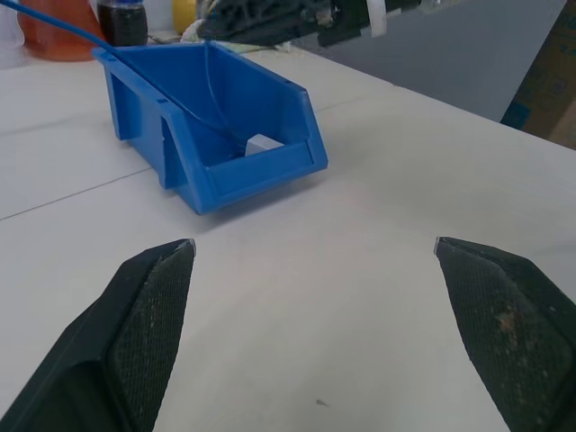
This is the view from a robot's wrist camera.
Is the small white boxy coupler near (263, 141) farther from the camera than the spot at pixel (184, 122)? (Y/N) Y
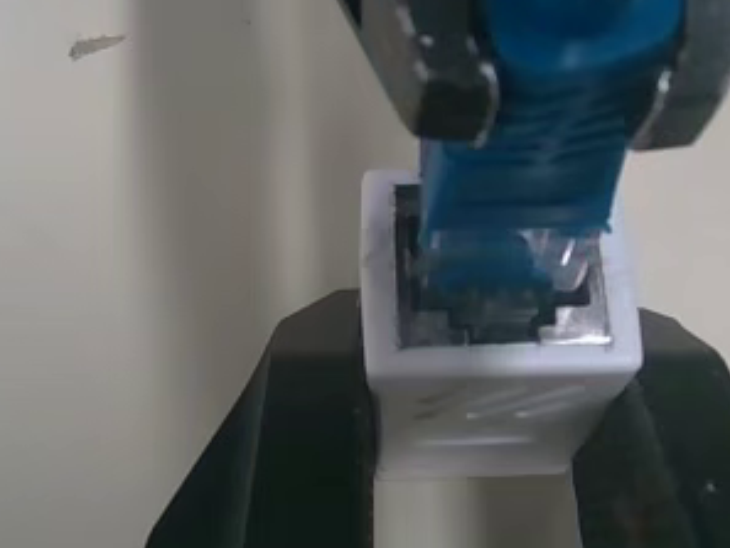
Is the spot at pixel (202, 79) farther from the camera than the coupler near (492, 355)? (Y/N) Y
